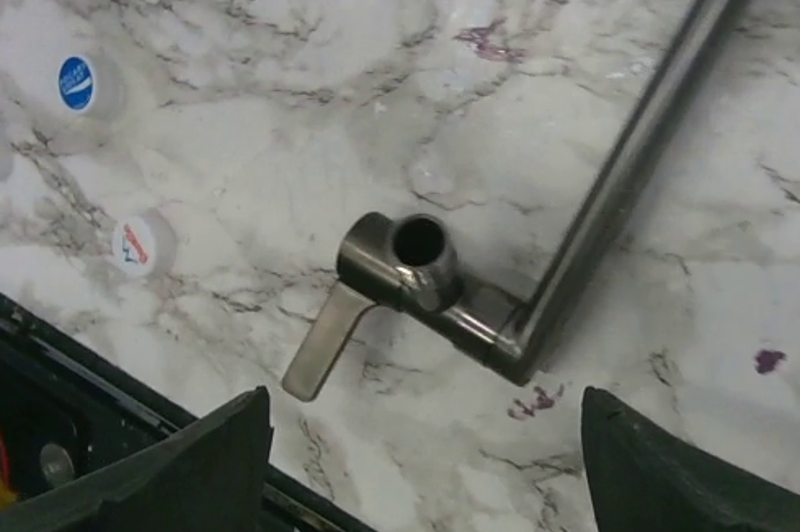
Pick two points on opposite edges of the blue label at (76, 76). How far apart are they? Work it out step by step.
Real size ≈ 2.4 cm
Opposite edges: (76, 57), (76, 110)
Size in the image = 110 - 57 = 53 px
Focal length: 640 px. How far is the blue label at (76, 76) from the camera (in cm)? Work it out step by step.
Depth = focal length × real size / size in the image = 640 × 2.4 / 53 = 29.0 cm
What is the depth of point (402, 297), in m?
0.235
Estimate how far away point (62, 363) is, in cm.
36.8
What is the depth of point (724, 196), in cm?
20.7
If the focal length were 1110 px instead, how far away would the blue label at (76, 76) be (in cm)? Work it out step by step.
Depth = focal length × real size / size in the image = 1110 × 2.4 / 53 = 50.3 cm
